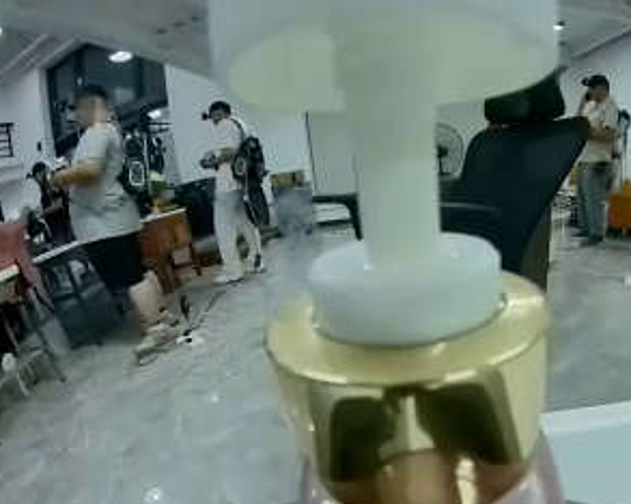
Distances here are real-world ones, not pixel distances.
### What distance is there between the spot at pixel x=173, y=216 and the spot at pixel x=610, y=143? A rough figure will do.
4.35 m

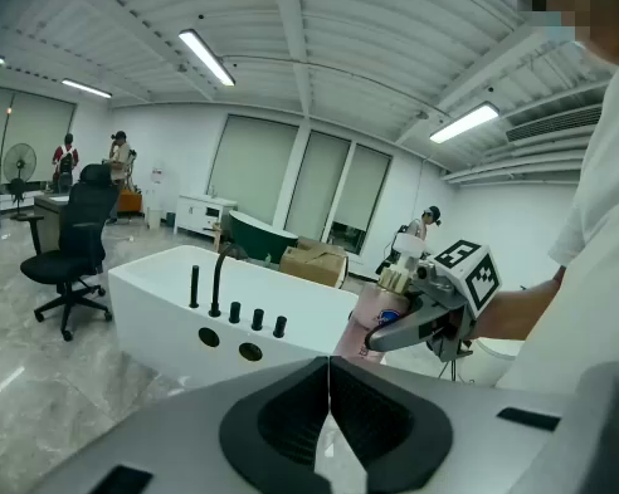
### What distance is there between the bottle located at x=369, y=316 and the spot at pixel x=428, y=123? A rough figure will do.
3.26 m

